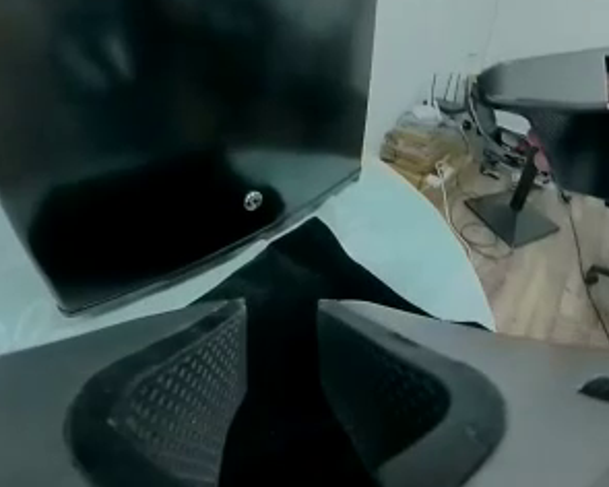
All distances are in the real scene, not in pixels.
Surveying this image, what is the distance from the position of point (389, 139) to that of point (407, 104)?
27.0 cm

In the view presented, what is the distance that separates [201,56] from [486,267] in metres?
1.55

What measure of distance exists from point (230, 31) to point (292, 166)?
0.16 metres

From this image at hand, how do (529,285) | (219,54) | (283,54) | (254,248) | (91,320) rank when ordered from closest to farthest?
(219,54)
(283,54)
(91,320)
(254,248)
(529,285)

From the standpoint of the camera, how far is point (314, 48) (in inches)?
10.09

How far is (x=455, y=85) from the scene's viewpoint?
75.36 inches

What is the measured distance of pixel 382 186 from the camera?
0.46 meters

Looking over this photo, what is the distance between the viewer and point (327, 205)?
426 mm

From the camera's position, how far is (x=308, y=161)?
34.6 centimetres

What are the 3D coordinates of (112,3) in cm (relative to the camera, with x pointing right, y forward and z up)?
(-12.1, 13.1, 14.0)

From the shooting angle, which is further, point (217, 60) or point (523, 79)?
point (217, 60)

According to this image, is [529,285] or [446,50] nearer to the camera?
[529,285]

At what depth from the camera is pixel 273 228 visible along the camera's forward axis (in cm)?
36.6

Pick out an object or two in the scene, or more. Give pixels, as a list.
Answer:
- dark bag (306, 256)

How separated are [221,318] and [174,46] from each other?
0.19 metres

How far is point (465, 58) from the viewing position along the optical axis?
1.91 metres

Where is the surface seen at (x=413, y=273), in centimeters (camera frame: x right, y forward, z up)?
(12.1, 35.0, -3.6)

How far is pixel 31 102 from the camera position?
13.9 cm
